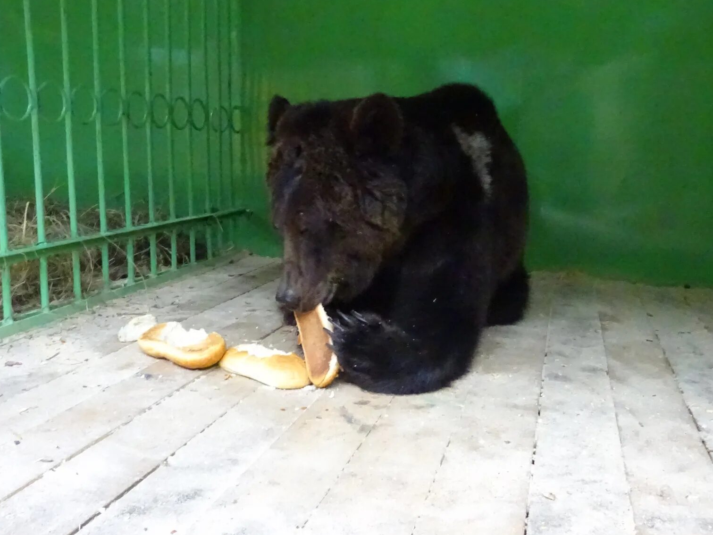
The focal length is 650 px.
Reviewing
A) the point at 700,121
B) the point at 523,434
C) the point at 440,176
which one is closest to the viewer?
the point at 523,434

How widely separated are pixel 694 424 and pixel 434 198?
984 millimetres

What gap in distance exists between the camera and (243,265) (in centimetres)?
353

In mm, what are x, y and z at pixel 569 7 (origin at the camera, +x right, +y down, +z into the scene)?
(1075, -1315, 3216)

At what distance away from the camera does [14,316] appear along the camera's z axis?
2.31m

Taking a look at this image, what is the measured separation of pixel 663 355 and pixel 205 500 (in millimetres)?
1657

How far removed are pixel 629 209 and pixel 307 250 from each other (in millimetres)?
2079

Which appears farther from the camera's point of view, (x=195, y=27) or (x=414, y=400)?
(x=195, y=27)

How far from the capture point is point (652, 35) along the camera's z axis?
3140 millimetres

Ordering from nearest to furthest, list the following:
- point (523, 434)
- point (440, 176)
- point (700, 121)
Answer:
point (523, 434) → point (440, 176) → point (700, 121)

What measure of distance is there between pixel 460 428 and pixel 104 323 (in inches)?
56.8

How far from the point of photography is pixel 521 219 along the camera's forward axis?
2707 mm

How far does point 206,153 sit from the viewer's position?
346 cm

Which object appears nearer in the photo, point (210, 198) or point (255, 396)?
point (255, 396)

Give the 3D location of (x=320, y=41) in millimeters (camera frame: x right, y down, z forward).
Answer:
(-202, -1258, 3555)

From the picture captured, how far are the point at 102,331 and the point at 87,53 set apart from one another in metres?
2.03

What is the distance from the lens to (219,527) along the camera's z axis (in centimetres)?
118

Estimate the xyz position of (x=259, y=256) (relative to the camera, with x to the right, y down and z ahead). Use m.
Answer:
(-0.56, -0.06, 3.76)

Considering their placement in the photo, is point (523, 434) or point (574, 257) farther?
point (574, 257)

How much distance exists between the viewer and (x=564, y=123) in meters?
3.31

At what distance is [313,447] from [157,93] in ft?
8.35

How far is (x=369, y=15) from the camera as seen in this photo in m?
3.47

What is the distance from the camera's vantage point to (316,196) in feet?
6.23
